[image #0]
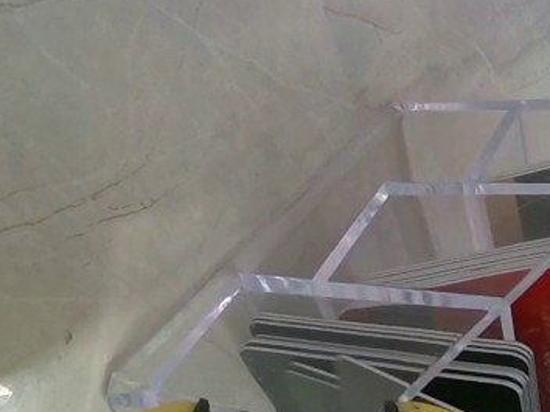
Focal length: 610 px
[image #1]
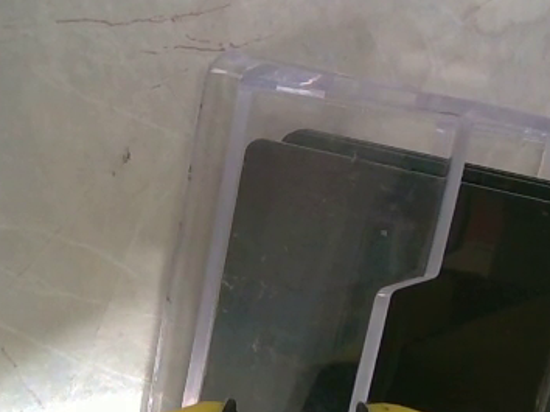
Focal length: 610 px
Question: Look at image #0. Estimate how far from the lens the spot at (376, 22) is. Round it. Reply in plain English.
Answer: Approximately 5 in.

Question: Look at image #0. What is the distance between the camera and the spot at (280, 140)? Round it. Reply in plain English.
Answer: 5 in.

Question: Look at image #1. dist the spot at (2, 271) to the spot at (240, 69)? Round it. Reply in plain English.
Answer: Around 2 in.

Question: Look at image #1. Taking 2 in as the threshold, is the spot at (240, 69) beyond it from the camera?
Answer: Yes

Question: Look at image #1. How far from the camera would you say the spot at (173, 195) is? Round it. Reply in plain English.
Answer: Roughly 4 in.

